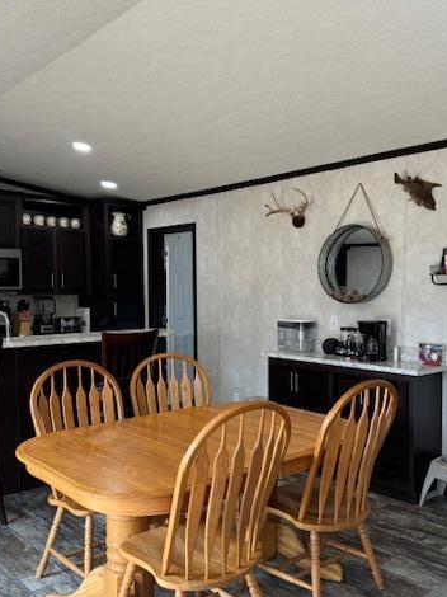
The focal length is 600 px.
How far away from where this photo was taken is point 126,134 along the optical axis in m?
4.63

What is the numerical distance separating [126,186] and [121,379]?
279 cm

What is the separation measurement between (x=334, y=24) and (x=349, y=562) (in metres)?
2.56

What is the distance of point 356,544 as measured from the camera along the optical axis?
316 centimetres

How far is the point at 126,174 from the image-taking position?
5.82m

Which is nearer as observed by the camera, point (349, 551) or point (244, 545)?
point (244, 545)

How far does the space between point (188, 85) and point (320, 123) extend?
3.07 ft

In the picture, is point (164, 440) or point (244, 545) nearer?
point (244, 545)

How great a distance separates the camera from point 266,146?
4.59 metres

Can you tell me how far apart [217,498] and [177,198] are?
4862 mm

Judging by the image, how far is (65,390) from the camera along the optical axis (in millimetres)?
2845

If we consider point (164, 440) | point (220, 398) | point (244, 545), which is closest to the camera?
point (244, 545)

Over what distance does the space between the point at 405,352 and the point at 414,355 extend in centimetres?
7

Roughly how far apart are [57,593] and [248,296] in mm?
3355

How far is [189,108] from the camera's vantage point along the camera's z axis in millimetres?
3986

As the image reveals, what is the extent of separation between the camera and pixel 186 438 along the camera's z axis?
2573 mm

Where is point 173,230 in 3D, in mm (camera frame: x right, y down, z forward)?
(-540, -733, 6550)

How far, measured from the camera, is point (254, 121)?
161 inches

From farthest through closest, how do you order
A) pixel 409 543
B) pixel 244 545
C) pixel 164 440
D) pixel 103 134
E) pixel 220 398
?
1. pixel 220 398
2. pixel 103 134
3. pixel 409 543
4. pixel 164 440
5. pixel 244 545

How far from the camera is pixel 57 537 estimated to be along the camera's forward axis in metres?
3.29

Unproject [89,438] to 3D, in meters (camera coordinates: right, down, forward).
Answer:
(-0.57, 0.60, 2.59)

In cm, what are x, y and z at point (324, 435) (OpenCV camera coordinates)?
(38, 52, 225)

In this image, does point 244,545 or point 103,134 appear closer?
point 244,545
